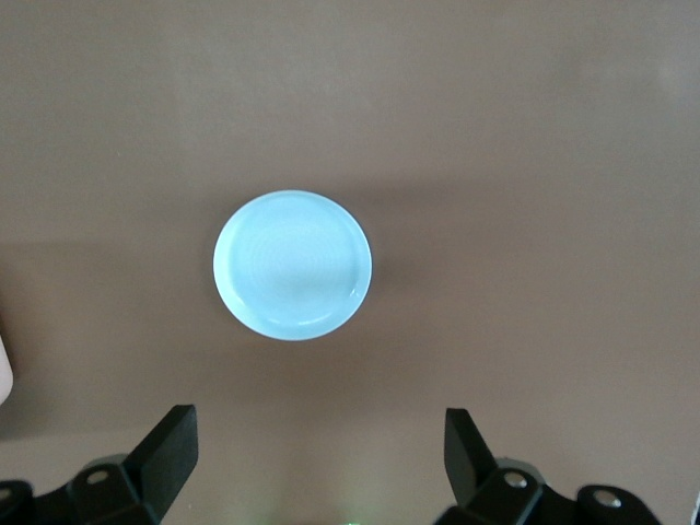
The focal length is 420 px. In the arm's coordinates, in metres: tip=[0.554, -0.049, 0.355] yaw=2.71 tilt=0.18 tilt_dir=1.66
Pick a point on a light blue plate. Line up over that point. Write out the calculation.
Light blue plate: pixel (292, 257)
Where the gripper would land: (313, 235)
Gap right in the picture ≈ -0.026 m
Gap up in the picture ≈ -0.026 m
Picture right, in the arm's axes = (cos(yaw), sin(yaw)) = (cos(2.71), sin(2.71)) = (-0.908, 0.418)
Picture up, in the arm's axes = (-sin(yaw), cos(yaw)) = (-0.418, -0.908)
Move = gap right × picture right + gap up × picture up = -0.026 × (-0.908, 0.418) + (-0.026) × (-0.418, -0.908) = (0.034, 0.013) m
Target = tip + move = (0.554, -0.049) + (0.034, 0.013) = (0.588, -0.036) m
Length of the move = √(0.034² + 0.013²) = 0.036 m
Lined up already (within 0.02 m)? 0.036 ≥ 0.02, so no
